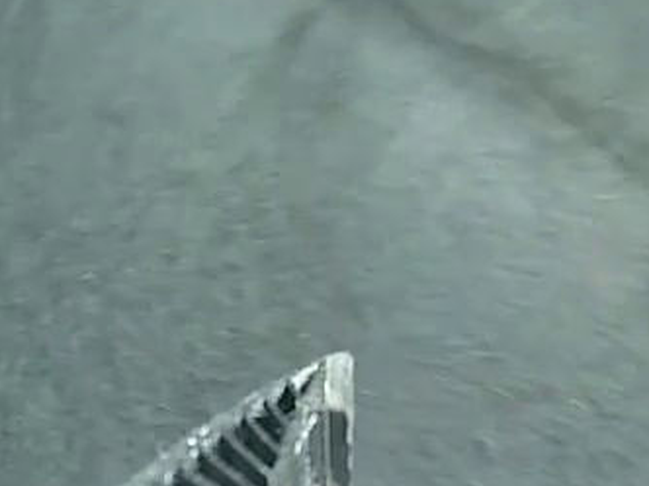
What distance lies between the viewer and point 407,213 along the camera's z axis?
172mm

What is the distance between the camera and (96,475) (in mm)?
152

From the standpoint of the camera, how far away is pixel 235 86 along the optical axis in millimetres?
176

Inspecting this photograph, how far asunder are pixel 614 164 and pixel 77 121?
107 millimetres

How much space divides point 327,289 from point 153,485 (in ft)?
0.23

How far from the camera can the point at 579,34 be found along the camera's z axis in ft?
0.62

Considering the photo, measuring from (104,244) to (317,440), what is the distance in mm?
66

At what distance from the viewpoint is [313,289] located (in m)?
0.17

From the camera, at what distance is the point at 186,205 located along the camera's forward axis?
0.549 feet

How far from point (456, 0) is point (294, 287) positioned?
0.239 ft

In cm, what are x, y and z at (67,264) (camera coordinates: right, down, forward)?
(-4.5, 0.4, 16.2)

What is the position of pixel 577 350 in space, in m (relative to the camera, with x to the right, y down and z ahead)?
(0.049, 0.021, 0.168)

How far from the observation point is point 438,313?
167 millimetres

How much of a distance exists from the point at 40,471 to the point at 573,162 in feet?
0.38

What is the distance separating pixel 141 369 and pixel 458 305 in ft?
0.19

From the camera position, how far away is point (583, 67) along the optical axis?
0.19m

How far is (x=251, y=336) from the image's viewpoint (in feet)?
0.53

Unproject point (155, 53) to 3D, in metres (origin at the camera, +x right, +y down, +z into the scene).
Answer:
(-0.032, -0.037, 0.176)
